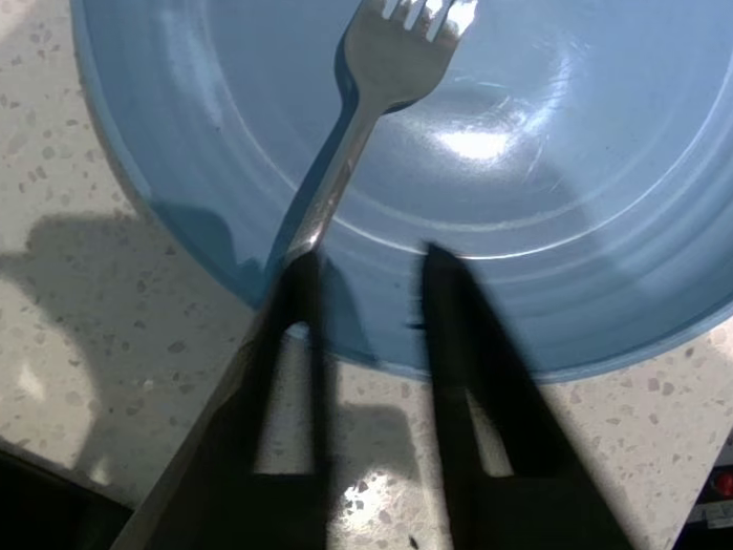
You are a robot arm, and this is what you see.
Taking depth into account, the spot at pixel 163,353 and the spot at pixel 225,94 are 7 centimetres apart.
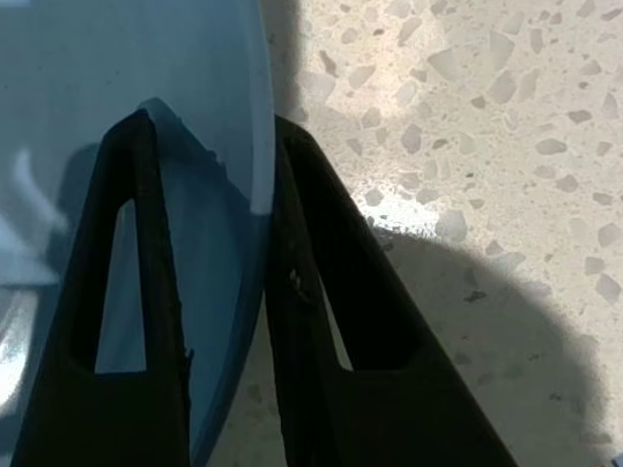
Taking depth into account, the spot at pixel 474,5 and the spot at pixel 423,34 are 1 centimetre apart.
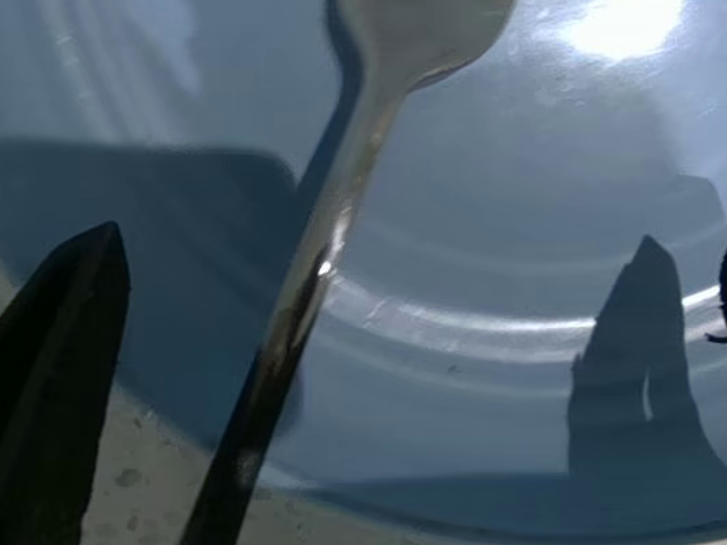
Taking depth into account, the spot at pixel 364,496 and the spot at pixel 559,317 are 5 centimetres apart.
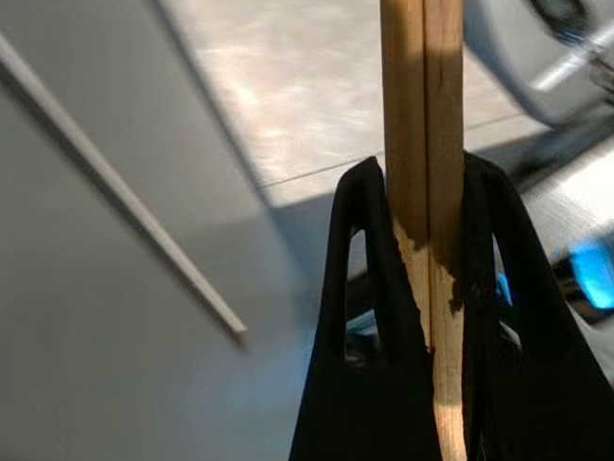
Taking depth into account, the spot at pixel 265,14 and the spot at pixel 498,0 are 38 centimetres apart.
